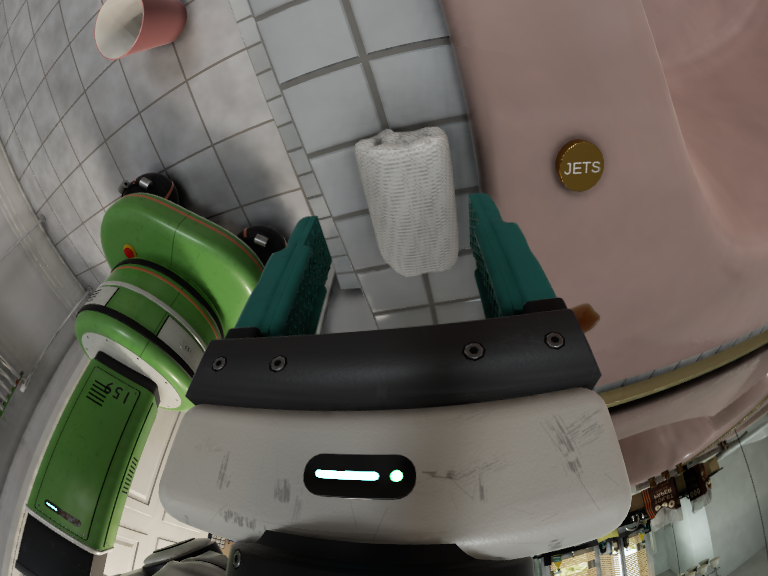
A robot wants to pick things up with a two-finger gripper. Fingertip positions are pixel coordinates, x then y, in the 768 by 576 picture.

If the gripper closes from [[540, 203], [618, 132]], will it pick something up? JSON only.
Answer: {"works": true}

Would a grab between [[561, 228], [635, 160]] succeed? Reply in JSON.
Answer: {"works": false, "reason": "misses"}

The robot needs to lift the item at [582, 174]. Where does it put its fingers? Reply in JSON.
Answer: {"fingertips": [[555, 197], [599, 130]]}

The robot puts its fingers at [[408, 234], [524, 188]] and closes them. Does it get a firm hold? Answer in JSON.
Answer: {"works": false, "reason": "finger_hits_object"}

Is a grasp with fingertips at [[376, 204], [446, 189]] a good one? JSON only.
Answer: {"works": false, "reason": "too_narrow"}

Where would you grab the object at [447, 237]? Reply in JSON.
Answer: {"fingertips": [[355, 206], [467, 188]]}

